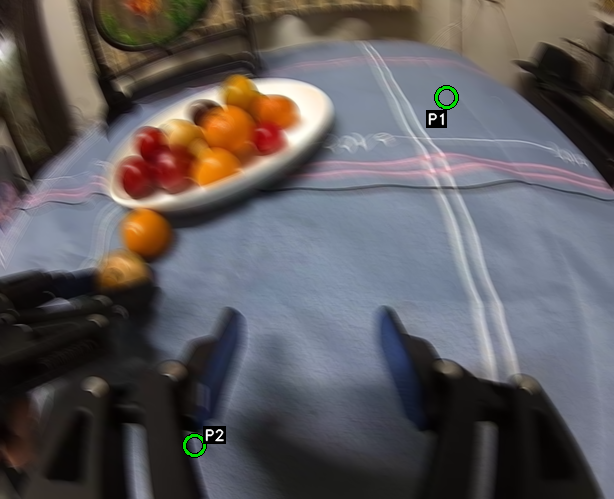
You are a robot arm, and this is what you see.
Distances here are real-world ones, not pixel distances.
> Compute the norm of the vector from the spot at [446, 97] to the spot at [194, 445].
16.5 inches
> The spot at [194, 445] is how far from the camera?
4.4 inches
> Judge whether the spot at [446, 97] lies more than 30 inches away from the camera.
no
